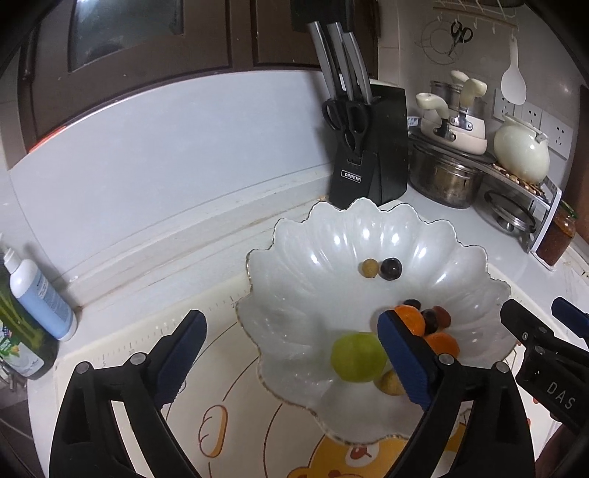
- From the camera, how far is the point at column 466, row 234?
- 34.9 cm
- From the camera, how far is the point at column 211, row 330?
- 23.1 cm
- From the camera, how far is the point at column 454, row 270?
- 23.6 cm
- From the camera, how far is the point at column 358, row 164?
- 34.1 cm
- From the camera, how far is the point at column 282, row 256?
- 24.8 cm
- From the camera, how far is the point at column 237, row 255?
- 32.5 cm
